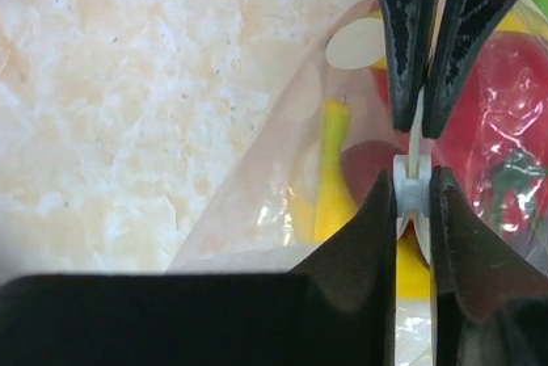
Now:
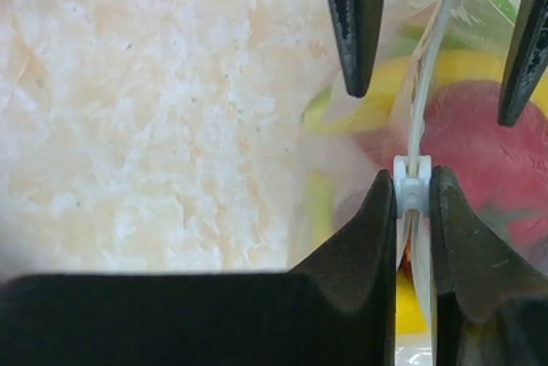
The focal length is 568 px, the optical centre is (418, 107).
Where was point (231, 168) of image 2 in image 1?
[224, 167]
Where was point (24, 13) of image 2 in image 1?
[3, 4]
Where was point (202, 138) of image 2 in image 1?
[194, 136]
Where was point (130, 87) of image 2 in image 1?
[117, 82]
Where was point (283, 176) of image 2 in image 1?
[279, 176]
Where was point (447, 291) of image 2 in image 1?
on the gripper
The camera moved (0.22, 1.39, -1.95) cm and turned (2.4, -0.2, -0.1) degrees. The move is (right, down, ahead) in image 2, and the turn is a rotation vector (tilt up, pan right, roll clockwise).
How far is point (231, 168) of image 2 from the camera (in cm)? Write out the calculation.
Match in image 1: (224, 167)
Lens distortion: small
Without the rotation = (224, 167) rotated by (-2.4, 0.2, 0.1) degrees = (225, 191)
Shift in y = 191 - 168 = 23 px
Pixels from centre = 191 - 107 = 84 px
Depth = (focal length * move down - pixels from centre * move ahead) / shift = (568 * 1.39 - 84 * (-1.95)) / 23 = (789.52 - (-163.8)) / 23 = 953.32 / 23 = 41.4 cm
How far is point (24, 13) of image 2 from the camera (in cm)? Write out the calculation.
Match in image 1: (3, 4)
Lens distortion: too large to triangulate
Depth by eye: about 44.8 cm
